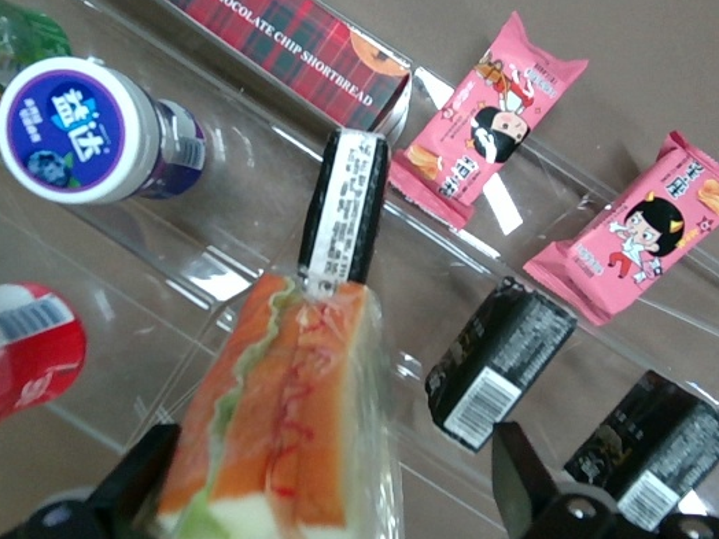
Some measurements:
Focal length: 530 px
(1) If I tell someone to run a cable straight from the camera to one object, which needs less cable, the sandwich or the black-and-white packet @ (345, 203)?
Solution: The sandwich.
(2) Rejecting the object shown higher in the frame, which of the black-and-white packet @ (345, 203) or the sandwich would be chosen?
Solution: The sandwich.
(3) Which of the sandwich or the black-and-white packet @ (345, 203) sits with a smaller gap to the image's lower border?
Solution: The sandwich.
